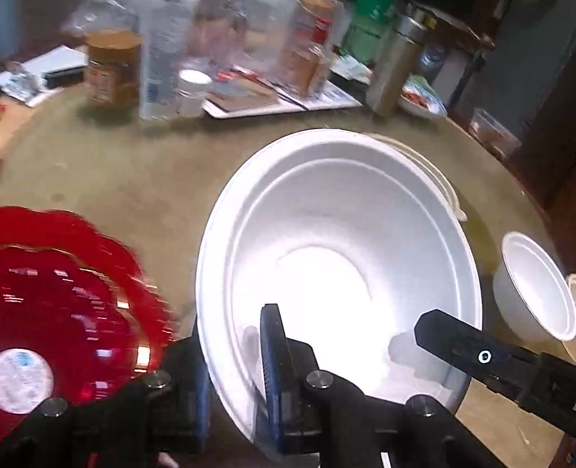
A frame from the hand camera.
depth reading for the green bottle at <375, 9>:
73.2 cm.
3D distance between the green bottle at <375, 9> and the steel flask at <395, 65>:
35.1 cm.
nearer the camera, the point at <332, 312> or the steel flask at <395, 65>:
The point at <332, 312>.
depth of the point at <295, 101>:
50.0 cm.
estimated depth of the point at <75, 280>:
18.2 cm.
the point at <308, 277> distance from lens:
15.5 cm.
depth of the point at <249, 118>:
47.7 cm.
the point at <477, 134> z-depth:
84.2 cm.
